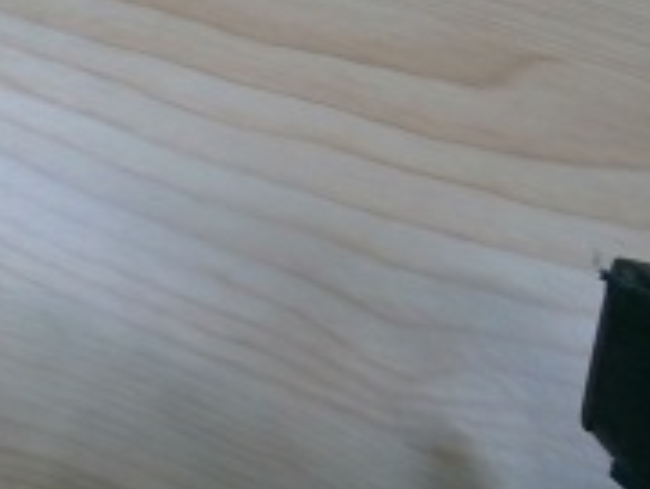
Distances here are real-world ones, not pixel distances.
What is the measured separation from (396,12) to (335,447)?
0.09 meters

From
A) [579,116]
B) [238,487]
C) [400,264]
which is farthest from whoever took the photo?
[579,116]

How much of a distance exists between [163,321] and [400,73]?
2.73 inches

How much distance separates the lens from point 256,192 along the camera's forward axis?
140 millimetres

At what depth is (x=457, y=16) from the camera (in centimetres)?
16.7

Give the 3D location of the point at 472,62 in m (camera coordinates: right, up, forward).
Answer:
(0.028, 0.036, 0.161)

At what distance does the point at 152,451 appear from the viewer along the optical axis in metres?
0.12

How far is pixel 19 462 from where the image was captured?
11.1 cm

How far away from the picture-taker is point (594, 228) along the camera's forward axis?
0.478ft

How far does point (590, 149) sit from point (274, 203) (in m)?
0.06

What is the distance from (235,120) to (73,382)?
58 mm

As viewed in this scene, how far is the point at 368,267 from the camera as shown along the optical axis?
136mm

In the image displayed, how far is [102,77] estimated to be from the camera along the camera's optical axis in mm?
148

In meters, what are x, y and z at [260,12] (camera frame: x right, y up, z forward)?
(-0.014, 0.047, 0.161)

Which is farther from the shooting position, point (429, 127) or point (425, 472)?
point (429, 127)

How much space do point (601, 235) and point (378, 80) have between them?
0.05 metres

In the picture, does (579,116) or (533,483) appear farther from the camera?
(579,116)

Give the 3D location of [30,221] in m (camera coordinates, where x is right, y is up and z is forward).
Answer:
(-0.051, 0.004, 0.131)

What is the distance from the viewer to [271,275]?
0.435 ft

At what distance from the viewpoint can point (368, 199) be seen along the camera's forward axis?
0.14 m

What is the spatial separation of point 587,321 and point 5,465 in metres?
0.10

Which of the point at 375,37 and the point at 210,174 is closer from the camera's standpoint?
the point at 210,174

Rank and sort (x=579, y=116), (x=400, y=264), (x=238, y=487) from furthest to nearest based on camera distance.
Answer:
(x=579, y=116) > (x=400, y=264) > (x=238, y=487)
